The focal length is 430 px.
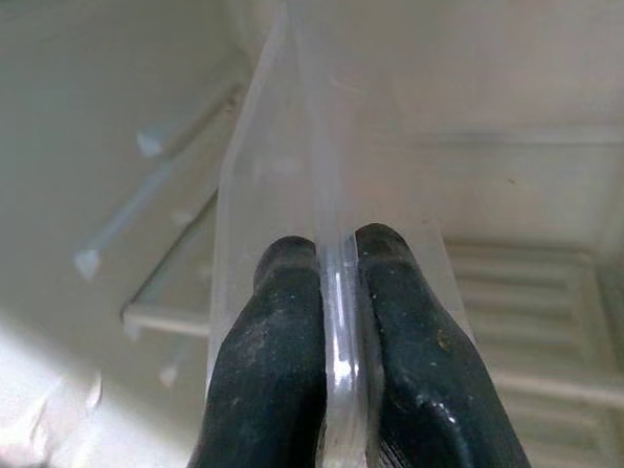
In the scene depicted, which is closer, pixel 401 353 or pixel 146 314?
pixel 401 353

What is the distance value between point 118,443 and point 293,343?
11.40 inches

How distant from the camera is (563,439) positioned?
1.057 feet

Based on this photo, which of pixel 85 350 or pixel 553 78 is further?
pixel 553 78

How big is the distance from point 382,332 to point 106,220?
245 millimetres

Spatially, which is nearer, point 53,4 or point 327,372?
point 327,372

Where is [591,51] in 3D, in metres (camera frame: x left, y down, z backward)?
(-0.206, -0.135, -0.313)

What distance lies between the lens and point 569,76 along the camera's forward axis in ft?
1.07

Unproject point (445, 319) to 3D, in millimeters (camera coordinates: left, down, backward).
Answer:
(-20, 13, -64)

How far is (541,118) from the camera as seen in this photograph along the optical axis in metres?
0.35

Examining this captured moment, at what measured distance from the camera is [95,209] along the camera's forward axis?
0.25 meters

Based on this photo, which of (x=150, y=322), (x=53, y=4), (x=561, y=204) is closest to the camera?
(x=53, y=4)

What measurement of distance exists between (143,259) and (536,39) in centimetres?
33.2

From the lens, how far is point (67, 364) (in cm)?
24.1

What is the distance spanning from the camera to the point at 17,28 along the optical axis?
0.20 meters

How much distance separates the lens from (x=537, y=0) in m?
0.30

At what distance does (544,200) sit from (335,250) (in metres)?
0.39

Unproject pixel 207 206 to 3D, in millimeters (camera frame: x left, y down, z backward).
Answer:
(88, -23, -355)

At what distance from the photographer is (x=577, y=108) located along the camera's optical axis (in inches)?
13.39

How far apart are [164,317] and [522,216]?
0.35 m

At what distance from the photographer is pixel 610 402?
19.5cm

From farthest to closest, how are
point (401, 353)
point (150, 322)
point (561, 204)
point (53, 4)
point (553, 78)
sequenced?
point (561, 204) → point (553, 78) → point (150, 322) → point (53, 4) → point (401, 353)

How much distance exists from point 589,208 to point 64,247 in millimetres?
430
